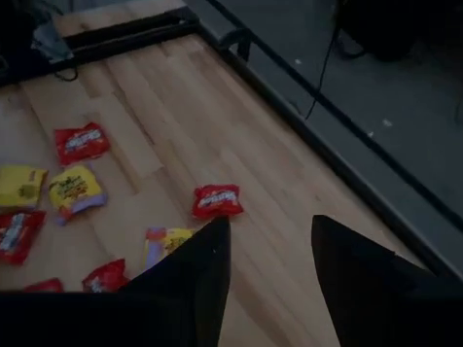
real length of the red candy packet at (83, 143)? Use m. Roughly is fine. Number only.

0.08

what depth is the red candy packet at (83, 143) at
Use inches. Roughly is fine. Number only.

20

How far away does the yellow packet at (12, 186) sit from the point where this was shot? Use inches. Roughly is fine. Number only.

18

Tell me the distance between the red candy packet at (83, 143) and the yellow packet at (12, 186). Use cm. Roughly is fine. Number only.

12

